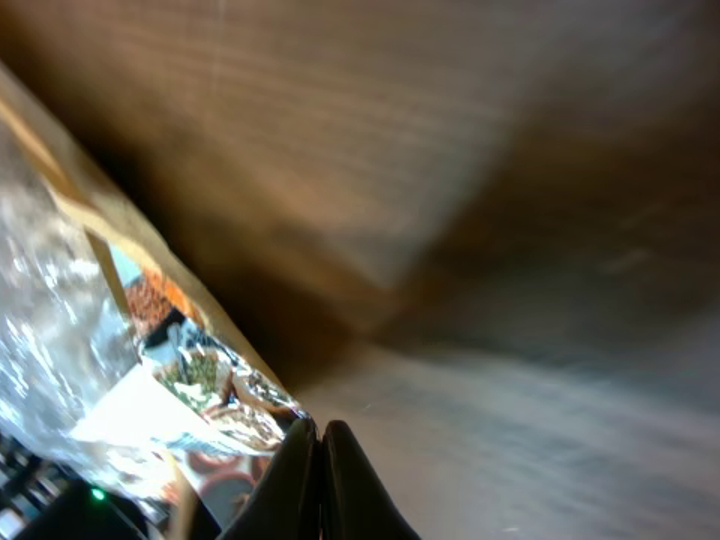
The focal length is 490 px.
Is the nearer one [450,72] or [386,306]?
[450,72]

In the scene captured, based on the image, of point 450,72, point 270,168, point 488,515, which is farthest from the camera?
point 488,515

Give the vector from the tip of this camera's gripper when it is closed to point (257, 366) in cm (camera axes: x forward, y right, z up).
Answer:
(1.4, -1.5, 1.3)

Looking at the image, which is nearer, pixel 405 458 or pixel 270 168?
pixel 270 168

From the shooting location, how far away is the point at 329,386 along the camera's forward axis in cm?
12.7

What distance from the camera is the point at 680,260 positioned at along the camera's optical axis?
2.52 inches

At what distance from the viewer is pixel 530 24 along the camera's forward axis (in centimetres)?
5.7

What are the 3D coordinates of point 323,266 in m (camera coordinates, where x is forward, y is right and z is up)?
(0.101, -0.008, 0.001)

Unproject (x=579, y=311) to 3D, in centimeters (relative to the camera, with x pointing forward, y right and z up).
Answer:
(7.6, 3.3, -0.6)

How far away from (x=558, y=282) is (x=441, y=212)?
0.020m

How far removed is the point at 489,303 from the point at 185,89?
0.228 ft

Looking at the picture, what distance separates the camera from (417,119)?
0.071 meters

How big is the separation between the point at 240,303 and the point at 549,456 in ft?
0.259

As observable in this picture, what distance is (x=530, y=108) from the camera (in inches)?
2.46

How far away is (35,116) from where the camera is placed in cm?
10.0

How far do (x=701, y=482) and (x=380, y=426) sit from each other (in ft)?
0.215

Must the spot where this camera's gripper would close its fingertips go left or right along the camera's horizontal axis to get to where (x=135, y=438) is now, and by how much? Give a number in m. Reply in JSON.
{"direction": "left", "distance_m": 0.053}

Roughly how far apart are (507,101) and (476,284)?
0.101 feet

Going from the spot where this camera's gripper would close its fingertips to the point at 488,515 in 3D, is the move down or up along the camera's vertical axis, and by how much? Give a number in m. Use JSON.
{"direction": "down", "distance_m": 0.026}

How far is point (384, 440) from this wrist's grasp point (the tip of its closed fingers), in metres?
0.037

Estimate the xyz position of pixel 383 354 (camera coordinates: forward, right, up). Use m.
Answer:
(0.107, 0.005, -0.018)

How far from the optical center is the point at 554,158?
0.065 meters

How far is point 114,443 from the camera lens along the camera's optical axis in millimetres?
135

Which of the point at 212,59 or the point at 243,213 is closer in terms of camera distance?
the point at 212,59

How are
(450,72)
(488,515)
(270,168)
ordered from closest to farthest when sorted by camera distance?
1. (450,72)
2. (270,168)
3. (488,515)

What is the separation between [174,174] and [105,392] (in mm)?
62

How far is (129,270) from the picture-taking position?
0.106m
